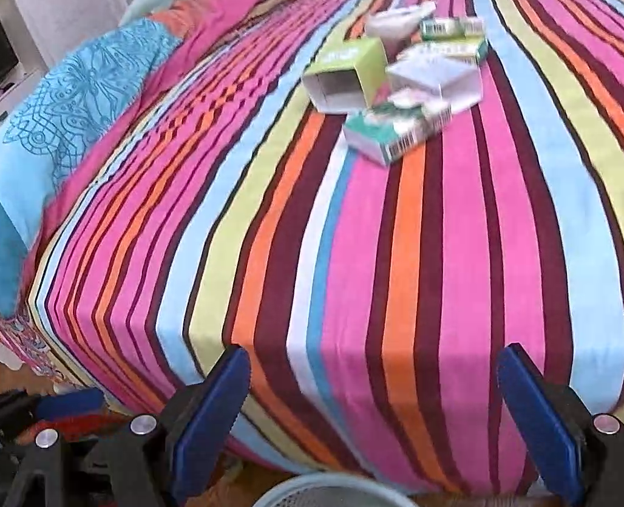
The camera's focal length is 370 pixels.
distance from the striped bed at <431, 244> to the spot at pixel <303, 389> is roughly 0.114 m
The estimated depth of the striped bed at <431, 244> from the camera is 0.202 m.
In camera coordinates, the spot at pixel <327, 491> has a depth of 0.397 m.
The scene depth at the spot at pixel <577, 27> is 0.338 m.
From the lens, the spot at pixel <303, 389> is about 0.214 m away.
The spot at pixel <327, 491> and the spot at pixel <575, 41> sit about 0.636 m from each other.
The distance from the spot at pixel <617, 233> to the spot at pixel <515, 204> is 0.065 m.
